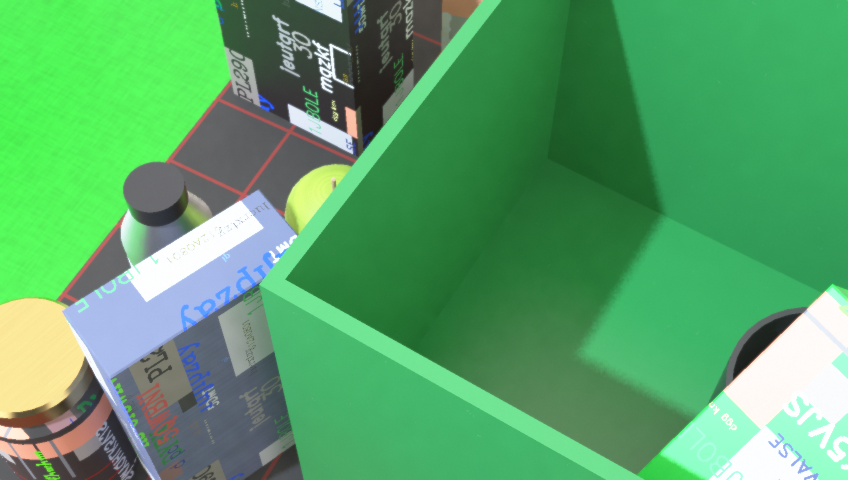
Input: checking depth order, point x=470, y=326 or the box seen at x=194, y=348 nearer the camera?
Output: box seen at x=194, y=348
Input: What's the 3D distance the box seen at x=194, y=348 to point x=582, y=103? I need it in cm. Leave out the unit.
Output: 28.8
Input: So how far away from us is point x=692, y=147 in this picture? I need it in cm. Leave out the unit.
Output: 68.5
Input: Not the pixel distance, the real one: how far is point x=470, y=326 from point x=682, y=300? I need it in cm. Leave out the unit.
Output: 12.3
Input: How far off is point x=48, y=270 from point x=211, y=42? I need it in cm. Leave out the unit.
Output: 41.8
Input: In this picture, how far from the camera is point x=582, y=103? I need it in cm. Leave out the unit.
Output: 70.9
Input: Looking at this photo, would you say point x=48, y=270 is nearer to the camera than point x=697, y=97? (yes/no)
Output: no
